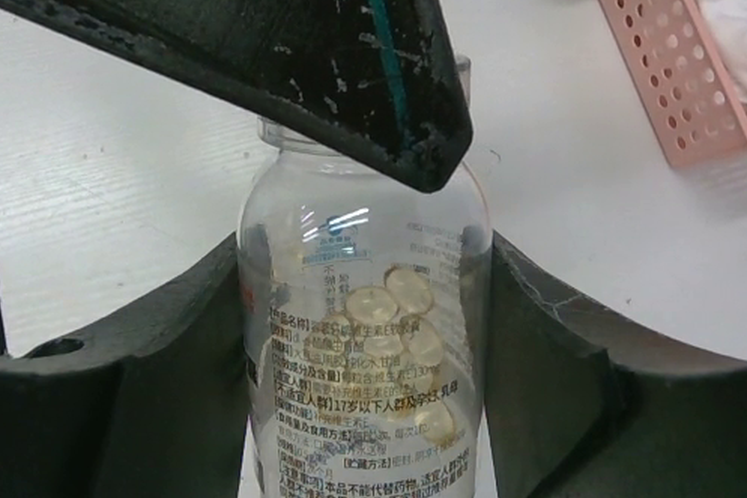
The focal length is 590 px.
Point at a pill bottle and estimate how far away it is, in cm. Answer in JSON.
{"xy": [364, 271], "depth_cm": 9.9}
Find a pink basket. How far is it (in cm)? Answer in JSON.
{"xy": [674, 62], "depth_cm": 36.2}
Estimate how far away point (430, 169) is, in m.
0.089
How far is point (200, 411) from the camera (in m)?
0.089
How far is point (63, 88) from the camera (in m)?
0.354
